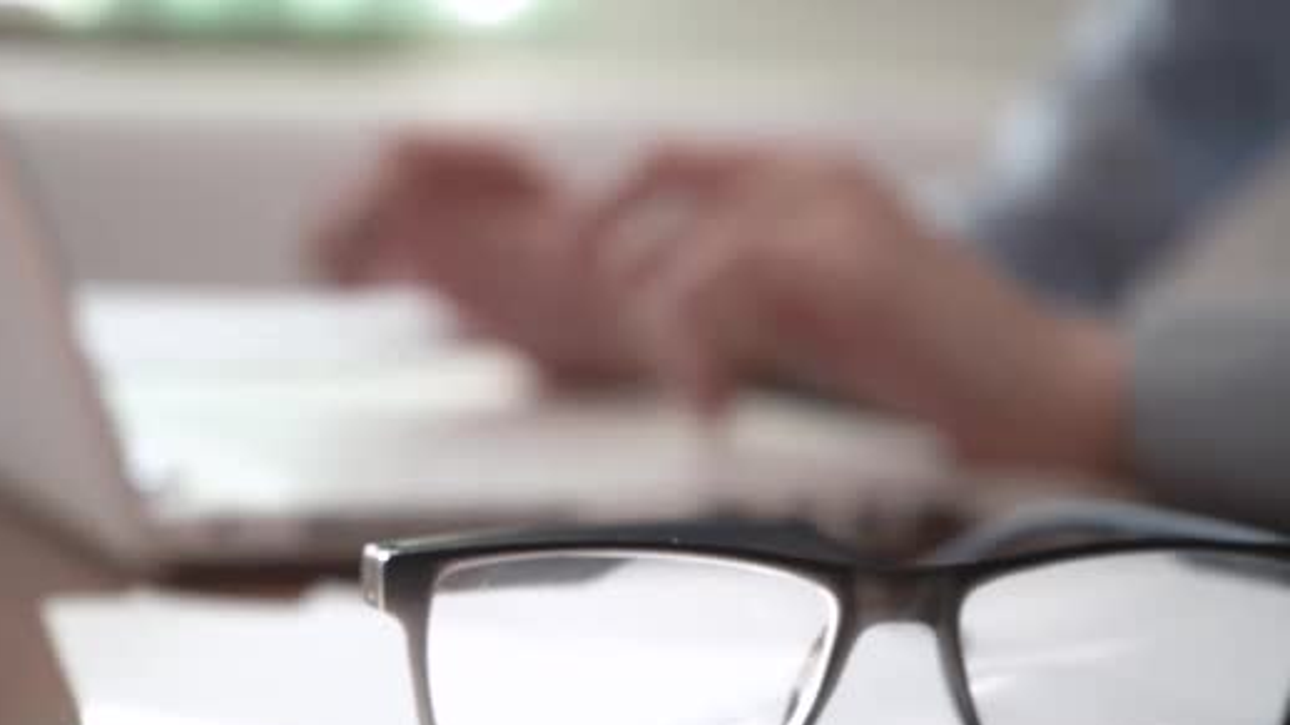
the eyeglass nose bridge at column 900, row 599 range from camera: 30.6 cm
